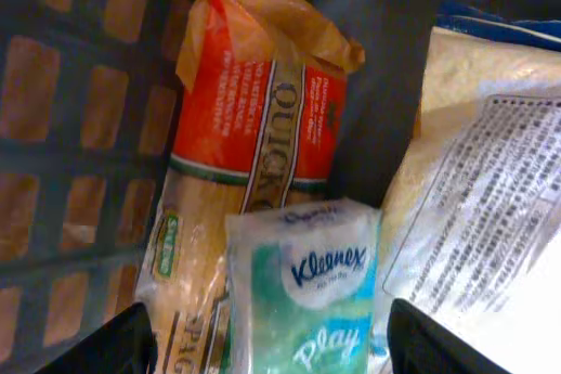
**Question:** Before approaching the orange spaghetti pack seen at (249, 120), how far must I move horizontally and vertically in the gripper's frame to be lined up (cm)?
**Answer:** The gripper should go 1cm left and 4cm up.

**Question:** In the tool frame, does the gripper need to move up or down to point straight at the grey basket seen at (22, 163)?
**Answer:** It's up in the gripper's frame.

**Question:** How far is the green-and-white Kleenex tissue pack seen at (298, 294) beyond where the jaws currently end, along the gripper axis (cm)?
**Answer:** Close to 2cm.

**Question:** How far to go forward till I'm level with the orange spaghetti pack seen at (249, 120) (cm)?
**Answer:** 6cm from the fingertips.

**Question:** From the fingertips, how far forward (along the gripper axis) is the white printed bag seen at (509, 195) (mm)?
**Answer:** Roughly 37mm ahead of the tips.

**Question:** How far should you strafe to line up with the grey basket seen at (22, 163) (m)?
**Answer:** It's 0.07m left.

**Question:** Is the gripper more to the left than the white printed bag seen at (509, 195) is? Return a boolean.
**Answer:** true

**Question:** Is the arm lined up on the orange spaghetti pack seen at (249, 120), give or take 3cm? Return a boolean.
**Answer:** false

